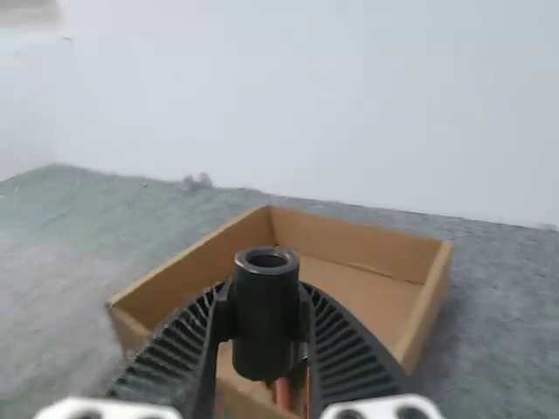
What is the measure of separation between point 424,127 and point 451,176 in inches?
1.96

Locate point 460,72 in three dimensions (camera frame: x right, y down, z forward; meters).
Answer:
(0.135, -0.107, 0.310)

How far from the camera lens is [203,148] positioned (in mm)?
453

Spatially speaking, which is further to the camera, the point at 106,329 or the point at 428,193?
the point at 428,193

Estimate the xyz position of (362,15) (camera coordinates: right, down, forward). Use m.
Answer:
(0.060, -0.158, 0.321)

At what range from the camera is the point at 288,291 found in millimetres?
113

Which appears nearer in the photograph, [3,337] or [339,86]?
[3,337]

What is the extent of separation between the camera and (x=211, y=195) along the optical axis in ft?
1.45

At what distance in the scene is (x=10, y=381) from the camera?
222mm

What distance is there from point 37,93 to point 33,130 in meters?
0.07

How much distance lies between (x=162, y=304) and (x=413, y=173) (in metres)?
0.24

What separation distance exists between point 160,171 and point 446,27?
0.36 metres

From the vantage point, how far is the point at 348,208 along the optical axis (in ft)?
1.28

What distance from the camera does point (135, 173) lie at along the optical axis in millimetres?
520

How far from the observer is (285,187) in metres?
0.43

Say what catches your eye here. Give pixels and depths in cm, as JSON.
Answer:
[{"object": "black sleeve", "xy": [264, 310], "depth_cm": 11.1}]

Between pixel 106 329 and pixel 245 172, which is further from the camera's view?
pixel 245 172

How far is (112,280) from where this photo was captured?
0.31 metres
